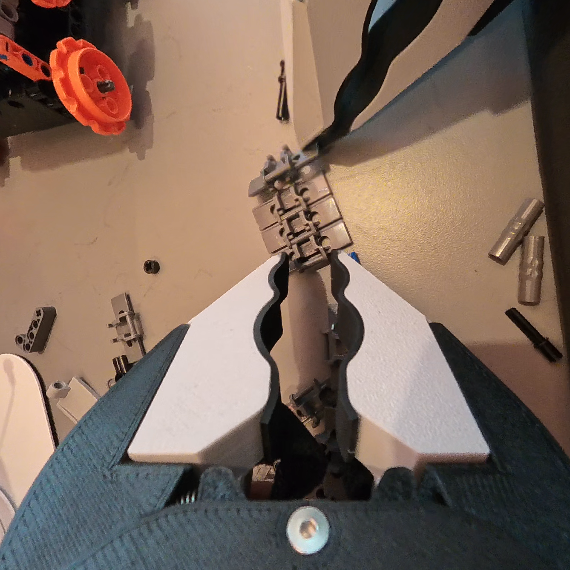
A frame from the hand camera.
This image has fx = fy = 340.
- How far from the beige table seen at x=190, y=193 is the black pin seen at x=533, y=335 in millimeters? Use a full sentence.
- The segment joining the black pin seen at x=533, y=335 and the beige table seen at x=190, y=193 has a length of 168 millimetres.
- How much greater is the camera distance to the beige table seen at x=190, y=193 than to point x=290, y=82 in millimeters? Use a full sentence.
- The camera's distance to the beige table seen at x=190, y=193 is greater than its distance to point x=290, y=82 by 65 millimetres.
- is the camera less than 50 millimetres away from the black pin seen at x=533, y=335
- no
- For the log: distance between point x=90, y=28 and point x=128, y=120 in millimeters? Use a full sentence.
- The distance from point x=90, y=28 to point x=128, y=120 is 62 millimetres.
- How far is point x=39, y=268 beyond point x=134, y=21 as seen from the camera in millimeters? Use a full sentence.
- Seen from the camera, point x=39, y=268 lies further off than point x=134, y=21 by about 31 millimetres.
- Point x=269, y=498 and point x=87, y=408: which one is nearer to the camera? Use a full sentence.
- Checking point x=269, y=498 against point x=87, y=408, the one with less depth is point x=269, y=498.
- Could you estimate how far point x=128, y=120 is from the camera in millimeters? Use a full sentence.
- The distance between the camera and point x=128, y=120 comes out to 200 millimetres.
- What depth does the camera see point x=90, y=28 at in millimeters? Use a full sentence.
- From where the picture was taken, point x=90, y=28 is about 210 millimetres away.
